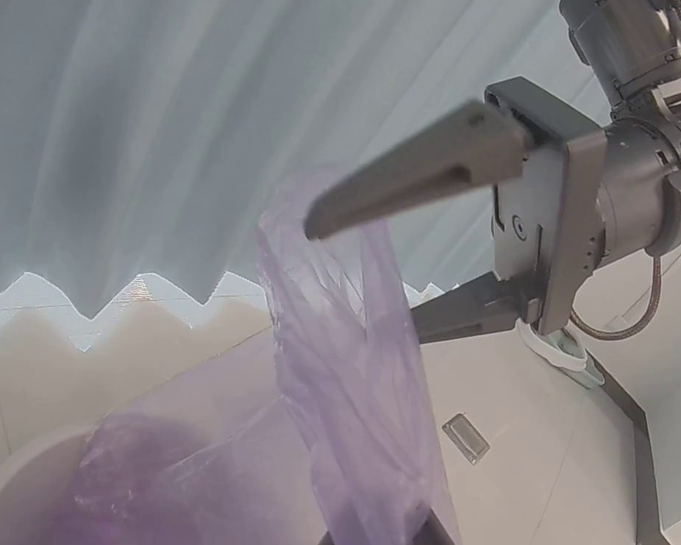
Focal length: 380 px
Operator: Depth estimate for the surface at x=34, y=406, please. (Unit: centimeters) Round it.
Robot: 40cm
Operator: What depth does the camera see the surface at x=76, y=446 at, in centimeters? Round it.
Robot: 21cm
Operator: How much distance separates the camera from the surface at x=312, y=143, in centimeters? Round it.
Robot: 63cm
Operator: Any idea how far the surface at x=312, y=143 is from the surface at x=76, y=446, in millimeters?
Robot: 550mm
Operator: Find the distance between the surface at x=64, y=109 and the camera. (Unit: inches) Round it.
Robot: 15in
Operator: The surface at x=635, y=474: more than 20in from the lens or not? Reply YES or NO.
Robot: YES
